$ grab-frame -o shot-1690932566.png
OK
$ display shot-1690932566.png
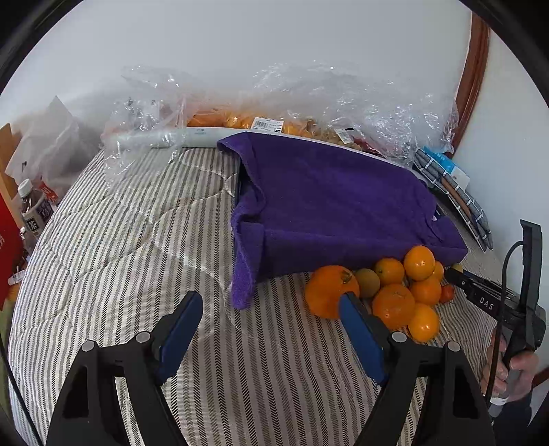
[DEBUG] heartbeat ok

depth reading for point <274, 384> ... 11.7 cm
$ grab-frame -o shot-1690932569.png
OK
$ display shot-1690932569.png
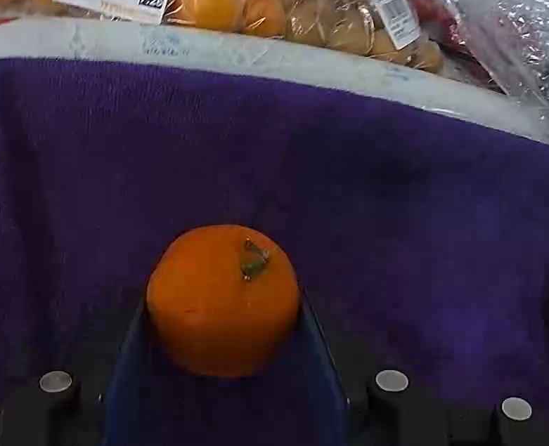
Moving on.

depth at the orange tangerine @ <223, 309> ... 10.3 cm
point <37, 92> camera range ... 11.6 cm
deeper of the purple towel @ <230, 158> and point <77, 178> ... the purple towel @ <230, 158>
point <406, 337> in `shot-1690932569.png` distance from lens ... 15.7 cm
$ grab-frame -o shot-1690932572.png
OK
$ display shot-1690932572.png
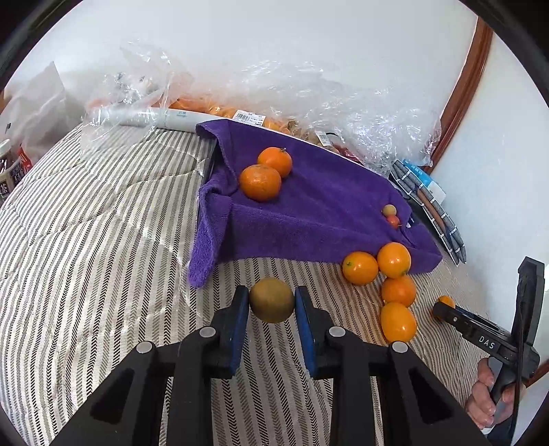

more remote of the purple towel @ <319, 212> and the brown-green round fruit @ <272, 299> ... the purple towel
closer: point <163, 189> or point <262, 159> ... point <163, 189>
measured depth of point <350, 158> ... 39.0 cm
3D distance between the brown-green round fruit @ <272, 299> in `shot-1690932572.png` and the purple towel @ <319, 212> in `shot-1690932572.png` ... 14.9 cm
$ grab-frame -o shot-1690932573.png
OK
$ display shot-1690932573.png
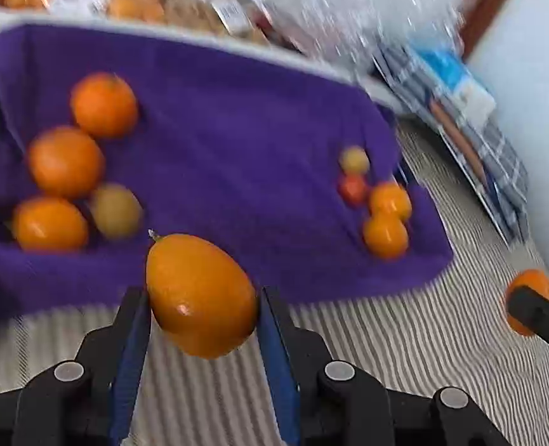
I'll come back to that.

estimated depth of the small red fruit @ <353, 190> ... 29.5 cm
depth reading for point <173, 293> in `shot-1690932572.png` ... 12.3 cm
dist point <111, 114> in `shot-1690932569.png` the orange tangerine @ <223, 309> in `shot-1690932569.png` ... 7.4 cm
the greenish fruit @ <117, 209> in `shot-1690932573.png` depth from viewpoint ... 18.8 cm
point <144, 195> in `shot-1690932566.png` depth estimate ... 21.5 cm
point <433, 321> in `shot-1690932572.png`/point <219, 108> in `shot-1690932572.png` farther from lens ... point <219, 108> in `shot-1690932572.png`
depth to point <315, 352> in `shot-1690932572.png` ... 6.9 cm
